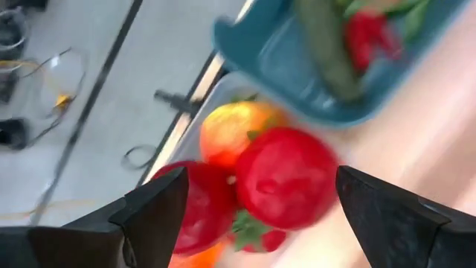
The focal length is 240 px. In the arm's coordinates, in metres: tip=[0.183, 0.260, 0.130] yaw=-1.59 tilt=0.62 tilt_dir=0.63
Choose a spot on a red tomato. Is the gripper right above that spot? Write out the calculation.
Red tomato: at (286, 164)
Going straight down, the gripper lands at: (285, 176)
Error right in the picture: about 0.001 m
Error up in the picture: about 0.008 m
Picture right, in the arm's axes = (cos(yaw), sin(yaw)) = (cos(-1.59), sin(-1.59)) = (-0.019, -1.000)
Picture up, in the arm's axes = (-sin(yaw), cos(yaw)) = (1.000, -0.019)
Move = error right * picture right + error up * picture up = 0.001 * (-0.019, -1.000) + 0.008 * (1.000, -0.019) = (0.008, -0.001) m
Goal = tip + move = (0.183, 0.260) + (0.008, -0.001) = (0.191, 0.259) m
Length of the move = sqrt(0.008^2 + (-0.001)^2) = 0.008 m
Lined up (within 0.02 m)? 0.008 < 0.02, so yes
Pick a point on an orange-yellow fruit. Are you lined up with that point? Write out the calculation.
Orange-yellow fruit: at (240, 117)
Going straight down, the gripper lands at: (285, 176)
Error right in the picture: about -0.038 m
Error up in the picture: about 0.043 m
Picture right, in the arm's axes = (cos(yaw), sin(yaw)) = (cos(-1.59), sin(-1.59)) = (-0.019, -1.000)
Picture up, in the arm's axes = (-sin(yaw), cos(yaw)) = (1.000, -0.019)
Move = error right * picture right + error up * picture up = -0.038 * (-0.019, -1.000) + 0.043 * (1.000, -0.019) = (0.044, 0.037) m
Goal = tip + move = (0.183, 0.260) + (0.044, 0.037) = (0.227, 0.297) m
Length of the move = sqrt(0.044^2 + 0.037^2) = 0.057 m
Lined up (within 0.02 m)? 0.057 >= 0.02, so no
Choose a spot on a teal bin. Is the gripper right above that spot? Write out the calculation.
Teal bin: at (260, 45)
Going straight down, the gripper lands at: (285, 176)
Error right in the picture: about -0.040 m
Error up in the picture: about 0.131 m
Picture right, in the arm's axes = (cos(yaw), sin(yaw)) = (cos(-1.59), sin(-1.59)) = (-0.019, -1.000)
Picture up, in the arm's axes = (-sin(yaw), cos(yaw)) = (1.000, -0.019)
Move = error right * picture right + error up * picture up = -0.040 * (-0.019, -1.000) + 0.131 * (1.000, -0.019) = (0.132, 0.038) m
Goal = tip + move = (0.183, 0.260) + (0.132, 0.038) = (0.315, 0.298) m
Length of the move = sqrt(0.132^2 + 0.038^2) = 0.137 m
Lined up (within 0.02 m)? 0.137 >= 0.02, so no
